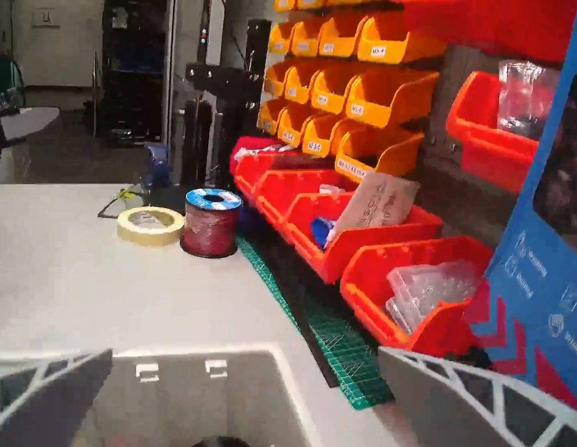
The spot at (x=42, y=8) has a depth from the camera of 4.23 m.
The actual distance between the spot at (x=85, y=12) and the spot at (x=92, y=147) is close to 1.98 m.
In this image, the depth of the spot at (x=183, y=141) is roughly 0.85 m.
Between the spot at (x=52, y=193) and the spot at (x=19, y=171), the one more in the foreground is the spot at (x=52, y=193).
From the spot at (x=19, y=171) to the spot at (x=183, y=141) it is 2.26 m.
